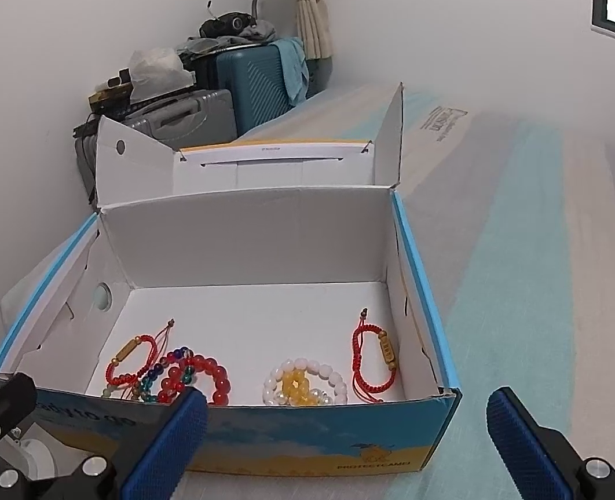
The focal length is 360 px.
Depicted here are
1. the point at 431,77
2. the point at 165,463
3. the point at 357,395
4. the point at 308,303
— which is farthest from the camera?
the point at 431,77

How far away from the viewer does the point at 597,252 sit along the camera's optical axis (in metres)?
0.44

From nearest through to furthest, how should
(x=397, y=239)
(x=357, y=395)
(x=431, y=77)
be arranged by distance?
1. (x=357, y=395)
2. (x=397, y=239)
3. (x=431, y=77)

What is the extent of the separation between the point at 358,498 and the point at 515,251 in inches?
15.56

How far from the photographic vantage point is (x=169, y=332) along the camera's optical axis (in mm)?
364

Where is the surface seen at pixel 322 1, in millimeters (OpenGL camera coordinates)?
(22, 954, -1123)

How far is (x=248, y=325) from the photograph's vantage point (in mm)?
365

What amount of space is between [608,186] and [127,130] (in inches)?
39.59

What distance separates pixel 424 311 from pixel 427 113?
974mm

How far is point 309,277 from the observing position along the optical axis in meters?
0.41

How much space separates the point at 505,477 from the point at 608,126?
1.23m

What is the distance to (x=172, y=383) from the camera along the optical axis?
29.8cm

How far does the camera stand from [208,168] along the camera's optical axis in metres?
0.59

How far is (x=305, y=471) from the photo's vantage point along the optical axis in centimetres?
22.1

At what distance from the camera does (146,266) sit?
1.337ft

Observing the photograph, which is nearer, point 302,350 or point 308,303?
point 302,350

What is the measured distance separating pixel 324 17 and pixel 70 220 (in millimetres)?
1116

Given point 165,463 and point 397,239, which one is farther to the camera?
point 397,239

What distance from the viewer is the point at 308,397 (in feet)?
0.91

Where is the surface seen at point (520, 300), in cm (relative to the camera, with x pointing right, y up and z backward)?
(24.8, -5.4, -36.0)

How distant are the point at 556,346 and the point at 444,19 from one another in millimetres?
1181

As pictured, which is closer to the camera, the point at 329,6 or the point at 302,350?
the point at 302,350

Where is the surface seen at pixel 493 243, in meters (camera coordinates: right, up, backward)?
(0.265, 0.015, -0.465)
